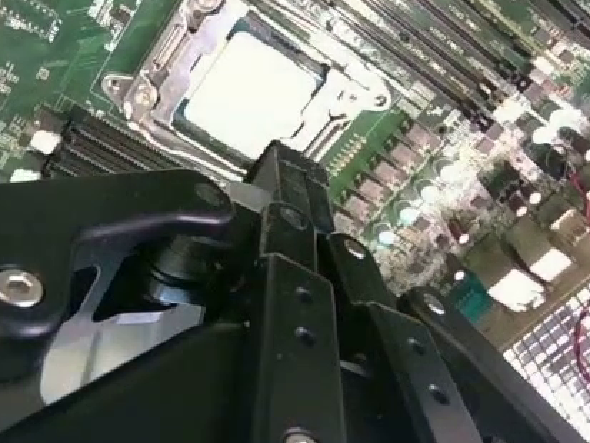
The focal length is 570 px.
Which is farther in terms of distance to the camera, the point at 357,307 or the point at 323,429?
the point at 357,307

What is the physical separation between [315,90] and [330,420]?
6.95 inches

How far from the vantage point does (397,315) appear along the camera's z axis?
4.16 inches

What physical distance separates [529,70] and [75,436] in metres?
0.218

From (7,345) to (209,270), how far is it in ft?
0.166

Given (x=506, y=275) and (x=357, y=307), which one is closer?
(x=357, y=307)

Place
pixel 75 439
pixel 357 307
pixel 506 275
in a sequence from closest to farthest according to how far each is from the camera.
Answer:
pixel 75 439, pixel 357 307, pixel 506 275

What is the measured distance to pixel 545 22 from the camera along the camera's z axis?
0.754ft

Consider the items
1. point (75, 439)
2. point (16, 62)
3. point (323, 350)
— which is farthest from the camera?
point (16, 62)

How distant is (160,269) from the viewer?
0.108 meters

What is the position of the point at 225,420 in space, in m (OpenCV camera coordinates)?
(-0.009, 0.026, 0.073)

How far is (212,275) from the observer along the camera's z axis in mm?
113

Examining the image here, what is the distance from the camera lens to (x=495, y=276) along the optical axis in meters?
0.271

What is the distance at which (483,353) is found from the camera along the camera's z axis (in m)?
0.115

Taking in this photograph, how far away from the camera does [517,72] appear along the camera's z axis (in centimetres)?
22.7

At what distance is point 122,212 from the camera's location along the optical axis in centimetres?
9.5

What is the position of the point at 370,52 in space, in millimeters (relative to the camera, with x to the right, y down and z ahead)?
(30, -68, 229)

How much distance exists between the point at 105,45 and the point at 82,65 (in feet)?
0.042

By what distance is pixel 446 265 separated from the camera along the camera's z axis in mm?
294

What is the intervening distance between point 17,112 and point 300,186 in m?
0.146

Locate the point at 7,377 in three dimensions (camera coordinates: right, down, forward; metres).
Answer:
(-0.036, 0.020, 0.069)

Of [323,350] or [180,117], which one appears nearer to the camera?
[323,350]
